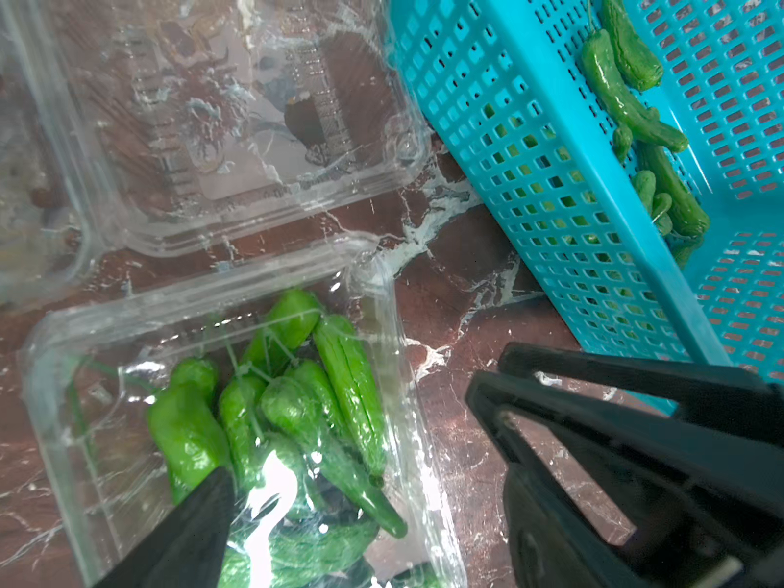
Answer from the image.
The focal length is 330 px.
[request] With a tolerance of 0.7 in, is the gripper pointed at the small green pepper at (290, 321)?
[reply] no
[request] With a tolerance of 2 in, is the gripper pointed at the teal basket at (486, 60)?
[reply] no
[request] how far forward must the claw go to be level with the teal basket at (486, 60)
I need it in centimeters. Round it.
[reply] 10 cm
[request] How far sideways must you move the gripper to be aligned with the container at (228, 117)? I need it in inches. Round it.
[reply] left by 3 in
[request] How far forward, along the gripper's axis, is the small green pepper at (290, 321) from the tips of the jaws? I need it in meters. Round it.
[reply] 0.07 m
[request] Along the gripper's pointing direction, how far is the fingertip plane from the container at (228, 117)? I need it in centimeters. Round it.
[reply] 14 cm
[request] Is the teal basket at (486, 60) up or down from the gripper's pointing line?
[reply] up
